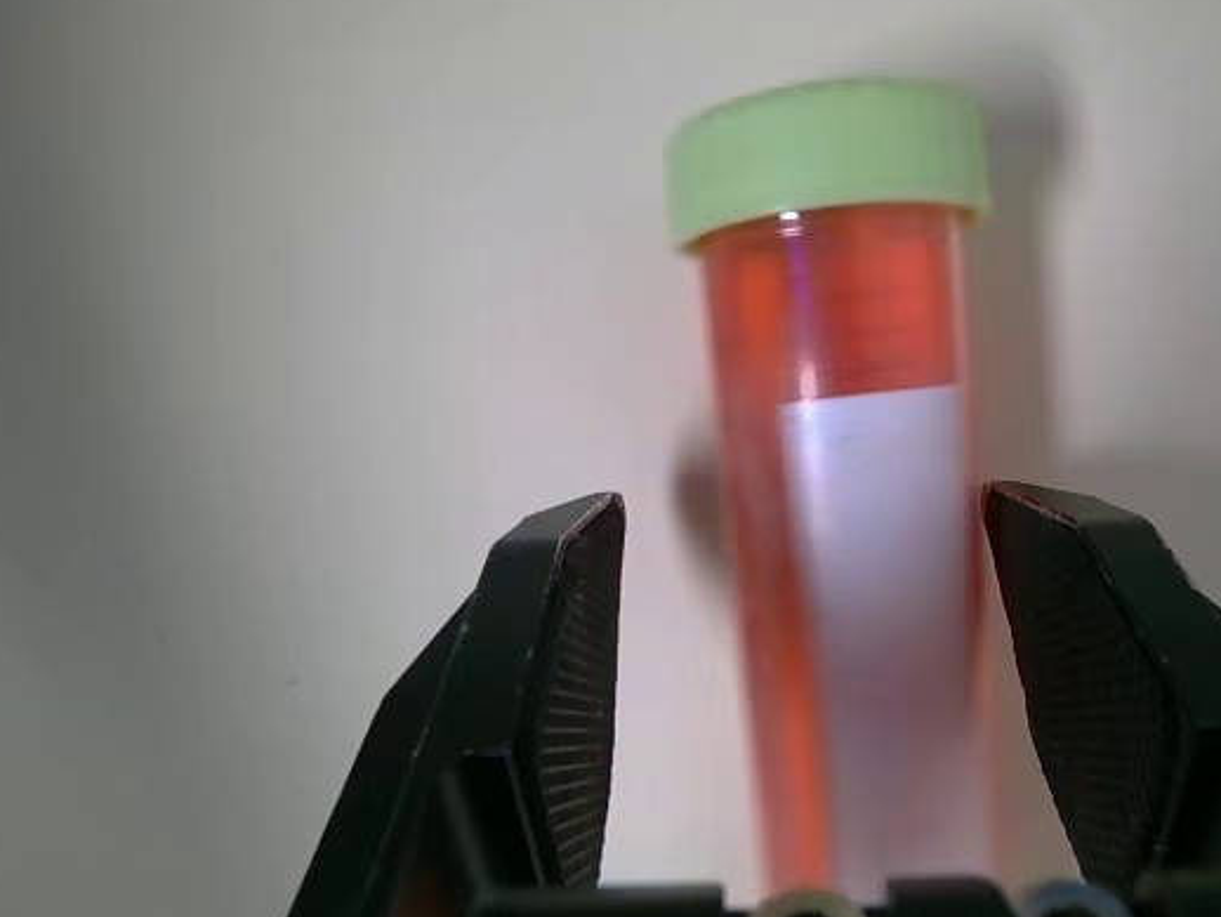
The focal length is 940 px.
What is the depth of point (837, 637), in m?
0.10
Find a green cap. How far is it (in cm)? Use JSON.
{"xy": [819, 144], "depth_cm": 8.4}
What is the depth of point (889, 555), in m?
0.09
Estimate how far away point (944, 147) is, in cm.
8.9
